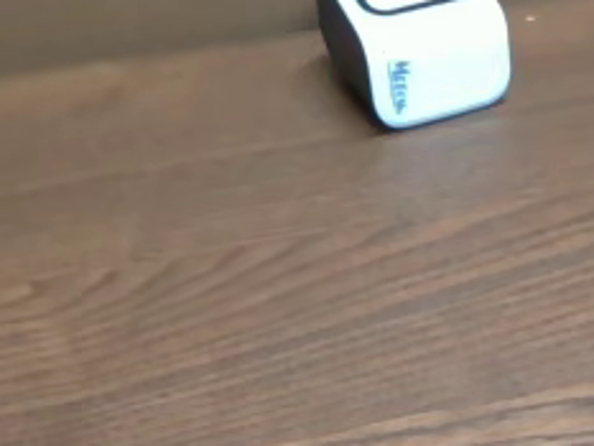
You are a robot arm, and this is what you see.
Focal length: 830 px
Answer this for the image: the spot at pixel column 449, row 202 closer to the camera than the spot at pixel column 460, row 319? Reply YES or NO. NO
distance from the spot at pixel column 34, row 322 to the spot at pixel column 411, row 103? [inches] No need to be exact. 9 in
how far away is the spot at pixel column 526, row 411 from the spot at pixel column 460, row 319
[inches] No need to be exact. 2 in
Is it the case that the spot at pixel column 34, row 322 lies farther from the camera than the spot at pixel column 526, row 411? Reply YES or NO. YES
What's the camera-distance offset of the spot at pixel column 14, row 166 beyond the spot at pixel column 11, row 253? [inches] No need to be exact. 3 in
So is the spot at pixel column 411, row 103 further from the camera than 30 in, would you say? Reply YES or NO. NO
